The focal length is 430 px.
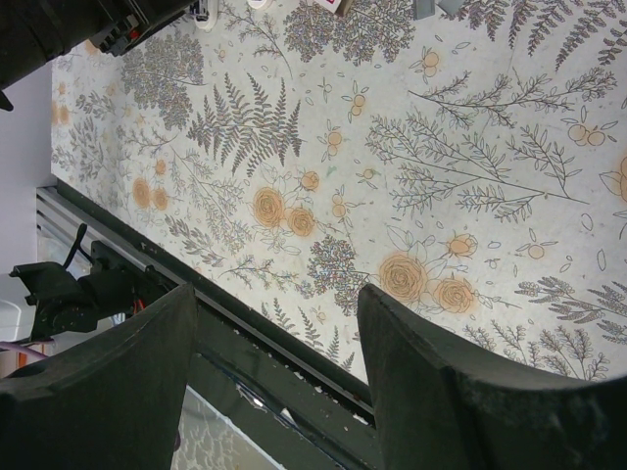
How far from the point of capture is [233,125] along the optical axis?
42.3 centimetres

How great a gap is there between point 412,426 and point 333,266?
29.6 centimetres

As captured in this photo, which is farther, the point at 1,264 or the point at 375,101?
the point at 1,264

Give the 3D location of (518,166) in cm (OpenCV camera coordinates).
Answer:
(13.3, -4.4, 28.8)

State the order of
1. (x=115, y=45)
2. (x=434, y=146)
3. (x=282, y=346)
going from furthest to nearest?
1. (x=282, y=346)
2. (x=115, y=45)
3. (x=434, y=146)

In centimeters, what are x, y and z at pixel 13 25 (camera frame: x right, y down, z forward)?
(-21.7, -15.2, 28.8)

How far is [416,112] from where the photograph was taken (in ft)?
1.05

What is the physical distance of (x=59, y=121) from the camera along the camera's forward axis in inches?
24.72

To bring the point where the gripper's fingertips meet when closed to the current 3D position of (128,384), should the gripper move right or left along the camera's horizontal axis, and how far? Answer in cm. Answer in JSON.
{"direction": "left", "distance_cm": 2.3}

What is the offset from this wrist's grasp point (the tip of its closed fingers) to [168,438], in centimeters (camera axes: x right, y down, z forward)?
(-2.5, 3.4, -4.1)

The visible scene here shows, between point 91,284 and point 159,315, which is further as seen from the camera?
point 91,284

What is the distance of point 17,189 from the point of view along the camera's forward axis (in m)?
0.69

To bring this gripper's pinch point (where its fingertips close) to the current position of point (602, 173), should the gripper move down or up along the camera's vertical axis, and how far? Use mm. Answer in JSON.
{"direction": "up", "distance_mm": 56}

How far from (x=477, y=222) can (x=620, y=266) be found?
84mm

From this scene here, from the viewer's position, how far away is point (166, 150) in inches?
19.32

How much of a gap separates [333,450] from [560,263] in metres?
0.27

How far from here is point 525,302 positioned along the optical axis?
29.9cm

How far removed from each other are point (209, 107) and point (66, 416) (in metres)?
0.42

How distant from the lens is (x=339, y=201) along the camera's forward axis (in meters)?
0.37

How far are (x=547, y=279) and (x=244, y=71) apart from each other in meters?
0.31

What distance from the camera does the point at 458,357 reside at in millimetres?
82

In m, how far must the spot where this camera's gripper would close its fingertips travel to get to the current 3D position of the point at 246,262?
0.30

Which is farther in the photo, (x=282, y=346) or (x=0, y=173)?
(x=0, y=173)

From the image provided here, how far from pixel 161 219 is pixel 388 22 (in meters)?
0.35

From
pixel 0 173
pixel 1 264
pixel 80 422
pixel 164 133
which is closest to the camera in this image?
pixel 80 422

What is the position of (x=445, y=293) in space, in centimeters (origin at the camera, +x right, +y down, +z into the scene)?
(9.9, 4.4, 33.0)

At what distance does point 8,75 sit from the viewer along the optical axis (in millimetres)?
296
